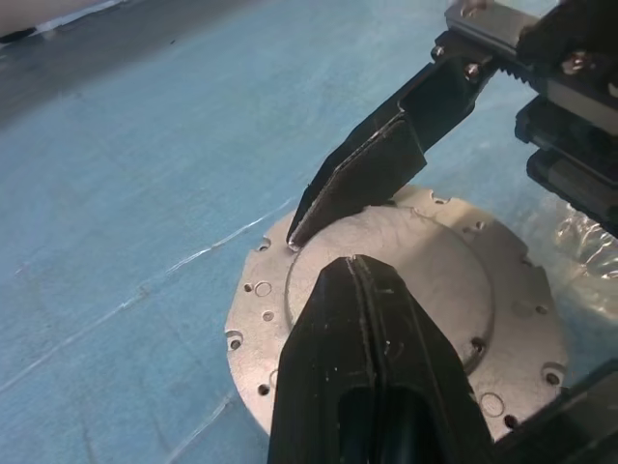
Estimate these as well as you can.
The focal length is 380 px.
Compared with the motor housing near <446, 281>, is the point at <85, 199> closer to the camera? No.
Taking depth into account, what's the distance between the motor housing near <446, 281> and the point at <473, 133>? About 127mm.
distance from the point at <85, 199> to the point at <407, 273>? About 196mm.
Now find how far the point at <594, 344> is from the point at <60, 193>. About 272mm.
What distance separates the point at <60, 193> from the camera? About 227mm.
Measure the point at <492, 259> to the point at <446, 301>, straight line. About 21mm.
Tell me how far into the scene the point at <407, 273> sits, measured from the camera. About 107mm.
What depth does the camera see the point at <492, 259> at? About 110mm.
